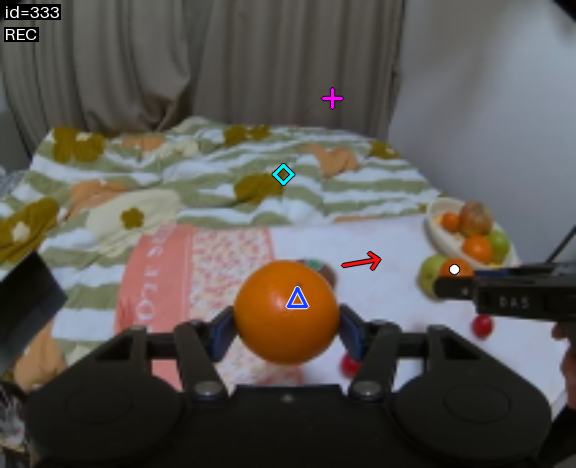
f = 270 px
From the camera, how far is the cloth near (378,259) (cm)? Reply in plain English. 36.8 centimeters or so.
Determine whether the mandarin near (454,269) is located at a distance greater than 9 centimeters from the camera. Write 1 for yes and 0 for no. 1
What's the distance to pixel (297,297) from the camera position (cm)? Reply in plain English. That's 12.2 centimeters.
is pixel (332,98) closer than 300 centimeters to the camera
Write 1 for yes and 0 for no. 1
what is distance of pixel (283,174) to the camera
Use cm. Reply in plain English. Roughly 85.3 centimeters.
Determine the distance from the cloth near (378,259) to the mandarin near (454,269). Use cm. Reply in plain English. About 17.2 centimeters, straight-line.
